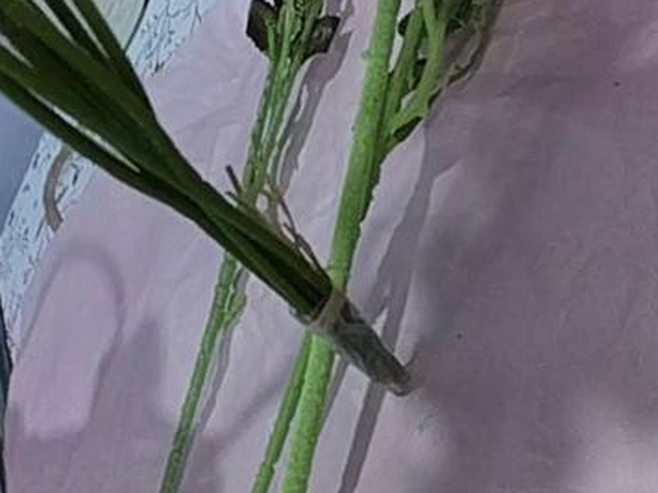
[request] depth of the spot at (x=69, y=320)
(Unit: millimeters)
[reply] 362mm
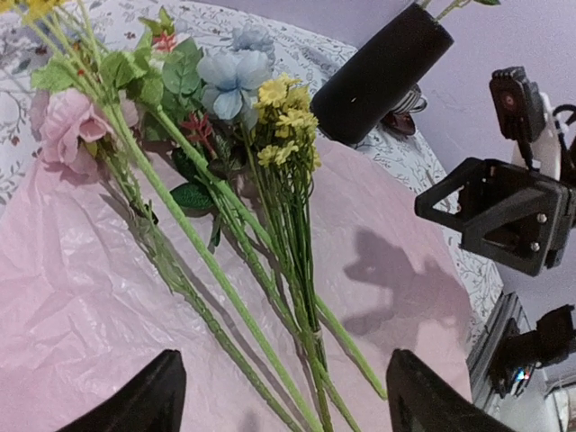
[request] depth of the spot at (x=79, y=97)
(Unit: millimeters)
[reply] 170mm
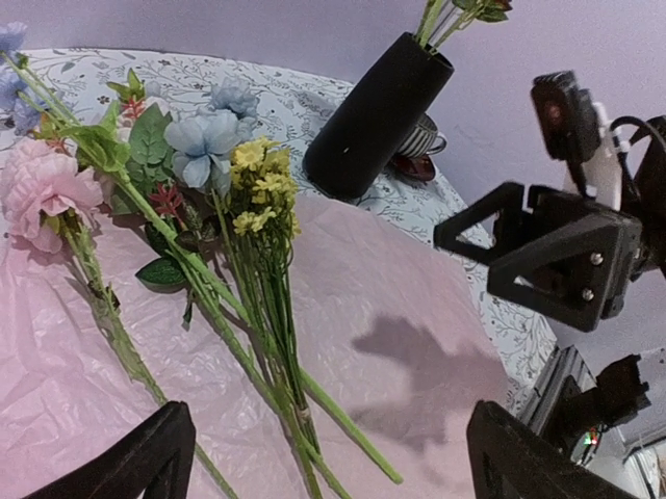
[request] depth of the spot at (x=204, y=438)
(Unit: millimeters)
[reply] 206mm
